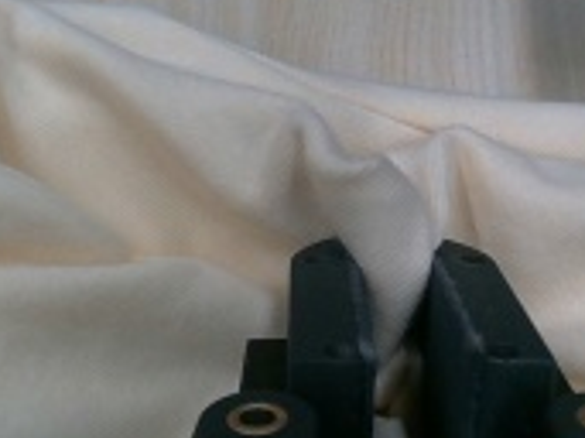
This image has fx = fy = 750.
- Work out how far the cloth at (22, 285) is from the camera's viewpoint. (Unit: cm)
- It's 8.6 centimetres away.
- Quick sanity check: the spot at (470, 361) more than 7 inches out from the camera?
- No.
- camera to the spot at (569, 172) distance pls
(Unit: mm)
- Roughly 110 millimetres from the viewpoint.
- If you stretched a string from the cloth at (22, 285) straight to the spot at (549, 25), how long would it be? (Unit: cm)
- Best guess: 12.0 centimetres.
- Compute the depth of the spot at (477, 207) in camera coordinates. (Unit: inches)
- Close to 4.4 inches.
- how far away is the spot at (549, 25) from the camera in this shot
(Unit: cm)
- Looks like 15.6 centimetres.
